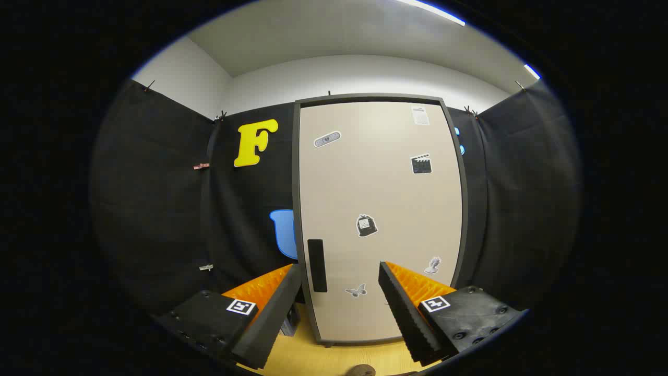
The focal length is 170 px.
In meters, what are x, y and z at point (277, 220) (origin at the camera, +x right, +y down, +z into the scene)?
(-0.286, 0.136, 0.759)

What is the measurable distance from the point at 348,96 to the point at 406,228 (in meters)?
0.37

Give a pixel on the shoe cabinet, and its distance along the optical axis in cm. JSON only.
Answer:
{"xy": [380, 219], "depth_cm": 33.0}

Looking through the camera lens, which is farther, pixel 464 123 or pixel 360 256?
pixel 464 123

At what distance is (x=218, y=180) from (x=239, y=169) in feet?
0.49

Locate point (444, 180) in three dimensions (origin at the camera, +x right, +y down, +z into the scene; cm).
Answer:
(22.8, -3.6, 31.7)

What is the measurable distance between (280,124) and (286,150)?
0.624ft

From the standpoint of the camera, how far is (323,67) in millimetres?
887

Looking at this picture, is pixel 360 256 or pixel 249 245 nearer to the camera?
pixel 360 256

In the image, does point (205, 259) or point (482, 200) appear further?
point (482, 200)

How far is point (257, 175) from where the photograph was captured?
794mm

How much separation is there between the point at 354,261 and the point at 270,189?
24.27 inches

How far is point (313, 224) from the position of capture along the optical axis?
13.48 inches

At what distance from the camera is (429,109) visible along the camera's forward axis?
329 mm

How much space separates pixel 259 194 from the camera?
787 millimetres

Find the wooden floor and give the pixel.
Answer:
(334, 360)

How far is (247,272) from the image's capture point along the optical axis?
74.3 cm

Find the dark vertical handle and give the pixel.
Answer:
(317,265)

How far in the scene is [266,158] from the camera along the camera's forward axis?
0.80 meters

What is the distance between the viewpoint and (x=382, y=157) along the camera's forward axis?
1.100 ft
